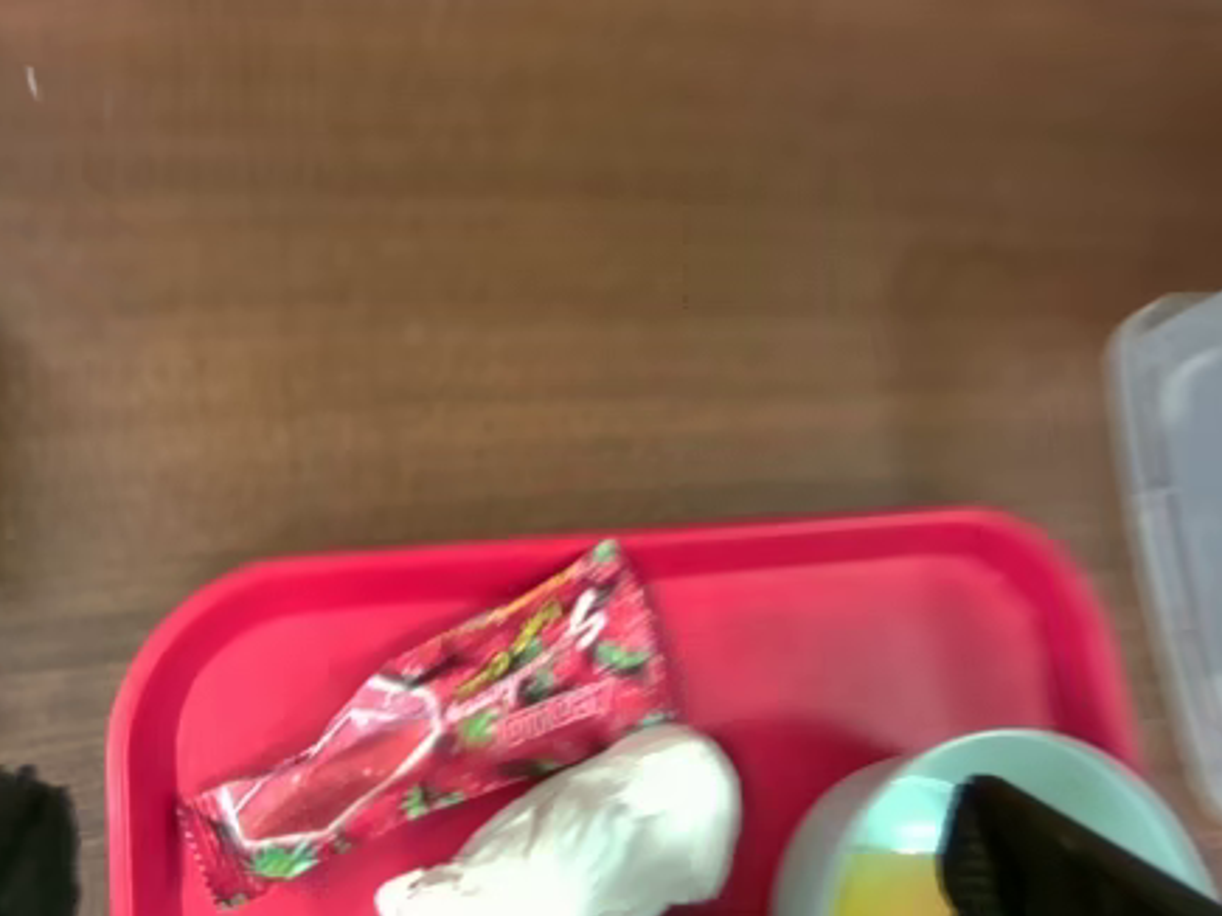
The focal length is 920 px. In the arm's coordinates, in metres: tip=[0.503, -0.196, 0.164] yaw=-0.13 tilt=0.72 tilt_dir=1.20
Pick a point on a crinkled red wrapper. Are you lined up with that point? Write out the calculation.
Crinkled red wrapper: at (523, 689)
Spot straight below the gripper: (388, 772)
Offset right in the picture ≈ 0.036 m
Offset up in the picture ≈ 0.022 m
Picture right, in the arm's axes = (cos(yaw), sin(yaw)) = (cos(-0.13), sin(-0.13)) = (0.992, -0.130)
Picture up, in the arm's axes = (-sin(yaw), cos(yaw)) = (0.130, 0.992)
Move = offset right × picture right + offset up × picture up = 0.036 × (0.992, -0.130) + 0.022 × (0.130, 0.992) = (0.039, 0.017) m
Target = tip + move = (0.503, -0.196) + (0.039, 0.017) = (0.542, -0.179) m
Length of the move = √(0.039² + 0.017²) = 0.043 m
Lined up (within 0.02 m)? 0.043 ≥ 0.02, so no
